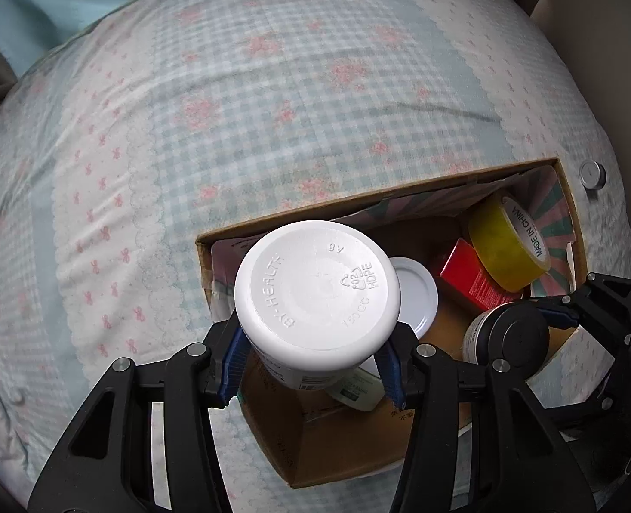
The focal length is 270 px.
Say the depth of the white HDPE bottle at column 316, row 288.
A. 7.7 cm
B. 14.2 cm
A
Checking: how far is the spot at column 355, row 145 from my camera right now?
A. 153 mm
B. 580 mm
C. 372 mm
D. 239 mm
D
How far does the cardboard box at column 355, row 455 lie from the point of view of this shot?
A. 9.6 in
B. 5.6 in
B
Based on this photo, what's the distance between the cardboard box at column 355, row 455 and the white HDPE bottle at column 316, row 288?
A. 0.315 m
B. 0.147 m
B
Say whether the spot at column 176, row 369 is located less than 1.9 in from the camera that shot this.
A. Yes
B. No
B
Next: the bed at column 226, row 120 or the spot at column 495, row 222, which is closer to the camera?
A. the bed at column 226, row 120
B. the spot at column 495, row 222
B
